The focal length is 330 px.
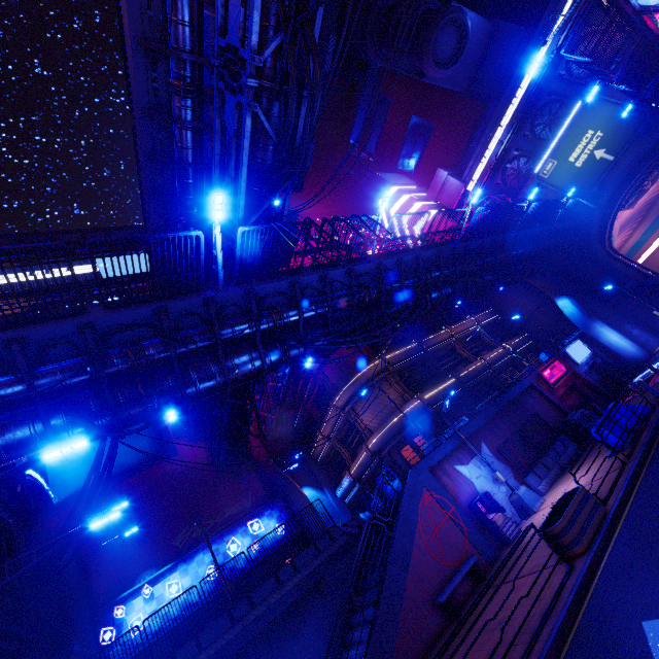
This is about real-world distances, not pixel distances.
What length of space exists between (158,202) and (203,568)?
2219cm

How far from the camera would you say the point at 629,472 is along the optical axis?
10938 mm

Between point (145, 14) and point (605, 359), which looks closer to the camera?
point (145, 14)

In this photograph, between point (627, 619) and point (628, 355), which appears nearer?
point (627, 619)

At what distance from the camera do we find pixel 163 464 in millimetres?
25906

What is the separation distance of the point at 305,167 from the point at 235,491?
23.7m

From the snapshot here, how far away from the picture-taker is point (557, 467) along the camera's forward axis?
1766 cm

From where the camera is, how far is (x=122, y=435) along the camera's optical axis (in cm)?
889

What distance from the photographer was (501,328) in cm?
3947

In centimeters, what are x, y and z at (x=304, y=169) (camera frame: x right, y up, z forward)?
(-140, 886, 1823)

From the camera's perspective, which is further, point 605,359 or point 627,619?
point 605,359

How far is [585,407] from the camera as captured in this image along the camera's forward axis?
23.9 meters

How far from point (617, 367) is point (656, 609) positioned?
28.5 meters

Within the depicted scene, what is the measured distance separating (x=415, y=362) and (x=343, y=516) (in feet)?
53.3

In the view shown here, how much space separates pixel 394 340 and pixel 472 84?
3981cm

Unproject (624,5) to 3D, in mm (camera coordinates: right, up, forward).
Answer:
(13073, 14351, 14602)

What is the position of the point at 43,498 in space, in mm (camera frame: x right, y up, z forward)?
(-19688, -11671, 22703)

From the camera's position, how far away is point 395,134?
56406 millimetres

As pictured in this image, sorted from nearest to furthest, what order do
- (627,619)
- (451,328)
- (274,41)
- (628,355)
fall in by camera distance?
(627,619) → (274,41) → (628,355) → (451,328)

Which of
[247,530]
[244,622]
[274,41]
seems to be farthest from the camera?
[247,530]

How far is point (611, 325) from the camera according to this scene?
2903 centimetres

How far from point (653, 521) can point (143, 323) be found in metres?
14.8

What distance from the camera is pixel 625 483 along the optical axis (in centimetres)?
1045
